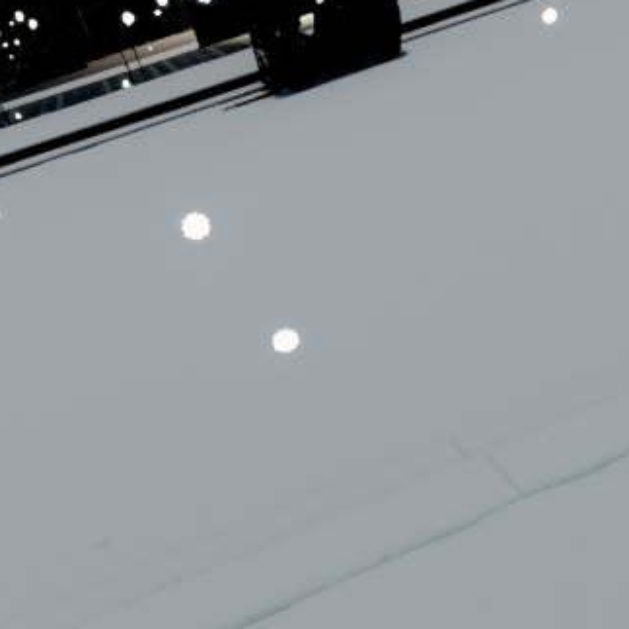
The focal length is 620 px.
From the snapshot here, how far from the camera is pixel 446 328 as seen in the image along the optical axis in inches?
178

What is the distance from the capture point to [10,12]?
69.4ft

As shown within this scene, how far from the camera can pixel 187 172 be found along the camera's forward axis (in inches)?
369

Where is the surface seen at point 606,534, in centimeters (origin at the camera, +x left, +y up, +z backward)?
(-123, -93, -249)

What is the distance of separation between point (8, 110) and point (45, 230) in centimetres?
1090

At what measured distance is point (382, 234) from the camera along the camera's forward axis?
20.0 feet

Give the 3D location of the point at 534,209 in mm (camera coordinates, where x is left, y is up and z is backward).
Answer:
(-1977, 891, -5785)

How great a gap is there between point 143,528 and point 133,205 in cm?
597

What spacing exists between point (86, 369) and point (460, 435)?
3292 millimetres

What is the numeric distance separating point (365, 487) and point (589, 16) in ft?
35.9

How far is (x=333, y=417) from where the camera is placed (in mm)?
3944

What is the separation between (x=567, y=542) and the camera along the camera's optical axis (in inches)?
98.3

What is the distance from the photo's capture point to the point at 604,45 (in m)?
9.72

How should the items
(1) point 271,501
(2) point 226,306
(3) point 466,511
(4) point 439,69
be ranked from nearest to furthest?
1. (3) point 466,511
2. (1) point 271,501
3. (2) point 226,306
4. (4) point 439,69

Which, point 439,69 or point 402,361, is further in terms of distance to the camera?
point 439,69

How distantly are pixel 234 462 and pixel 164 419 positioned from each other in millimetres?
819

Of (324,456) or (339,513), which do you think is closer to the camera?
(339,513)

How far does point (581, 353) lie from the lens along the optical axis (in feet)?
12.9

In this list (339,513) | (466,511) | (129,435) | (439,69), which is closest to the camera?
(466,511)

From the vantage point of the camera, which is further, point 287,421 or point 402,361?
point 402,361

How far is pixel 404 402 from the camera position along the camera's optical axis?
3.92 metres

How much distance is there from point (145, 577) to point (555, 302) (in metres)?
3.28

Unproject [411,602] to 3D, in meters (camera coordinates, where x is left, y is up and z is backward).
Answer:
(-0.40, -1.20, -2.41)
